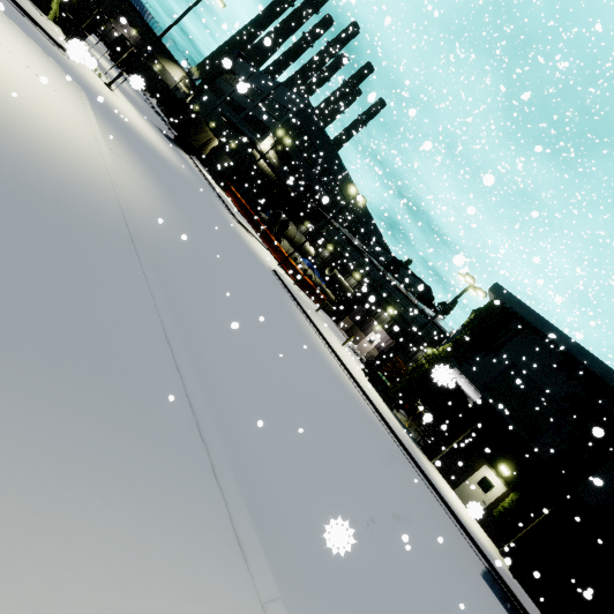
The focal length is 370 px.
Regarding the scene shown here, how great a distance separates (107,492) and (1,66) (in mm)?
11411

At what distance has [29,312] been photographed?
13.5 feet

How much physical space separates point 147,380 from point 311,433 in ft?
18.0

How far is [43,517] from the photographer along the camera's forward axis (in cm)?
276

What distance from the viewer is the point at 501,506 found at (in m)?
19.4

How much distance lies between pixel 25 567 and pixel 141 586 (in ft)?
2.88

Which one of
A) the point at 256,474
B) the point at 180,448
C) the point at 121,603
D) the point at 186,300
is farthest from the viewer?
the point at 186,300

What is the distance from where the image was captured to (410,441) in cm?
2113

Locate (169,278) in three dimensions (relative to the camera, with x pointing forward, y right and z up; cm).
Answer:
(911, -333, 71)

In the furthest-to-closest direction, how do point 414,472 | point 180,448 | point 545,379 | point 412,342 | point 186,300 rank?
1. point 412,342
2. point 545,379
3. point 414,472
4. point 186,300
5. point 180,448

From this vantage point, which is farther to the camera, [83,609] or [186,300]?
[186,300]

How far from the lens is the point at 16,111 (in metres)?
8.02

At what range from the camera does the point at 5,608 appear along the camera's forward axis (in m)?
2.26

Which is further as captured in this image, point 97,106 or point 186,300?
point 97,106

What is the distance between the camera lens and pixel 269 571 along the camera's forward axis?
13.7ft

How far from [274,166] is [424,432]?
3479 centimetres

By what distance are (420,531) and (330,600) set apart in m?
7.14

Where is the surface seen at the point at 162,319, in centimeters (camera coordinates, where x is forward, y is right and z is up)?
(648, -248, -19)

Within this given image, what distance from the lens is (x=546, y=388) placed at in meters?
20.7

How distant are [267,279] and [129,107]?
1825cm

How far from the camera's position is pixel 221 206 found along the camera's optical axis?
3212 cm

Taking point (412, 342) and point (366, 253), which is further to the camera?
point (366, 253)

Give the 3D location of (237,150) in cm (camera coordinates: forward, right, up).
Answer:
(4653, -876, 1987)
